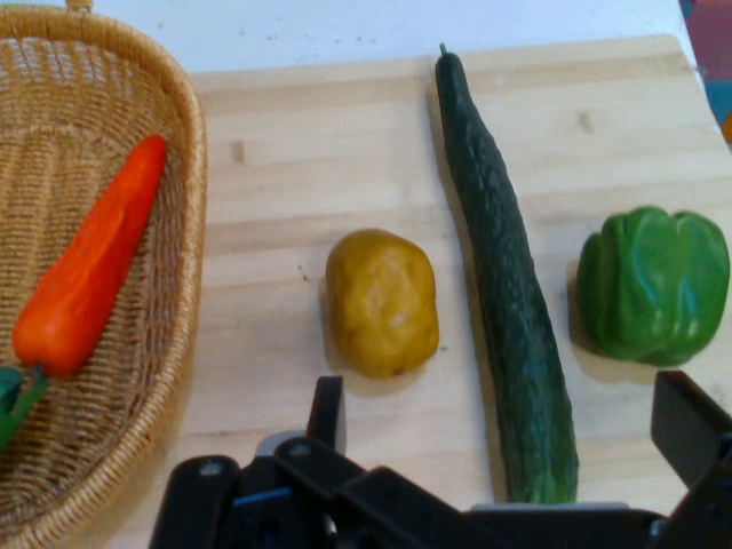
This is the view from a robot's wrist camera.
depth excess of the surface at (539, 118) over the potato at (381, 302) = 132 mm
the surface at (293, 273) depth beyond the surface at (200, 499) = 327 mm
real distance the potato at (381, 302) to the surface at (533, 20) = 316 mm
distance from camera to the surface at (533, 20) = 559 mm
the surface at (499, 379) range from camera = 377 mm
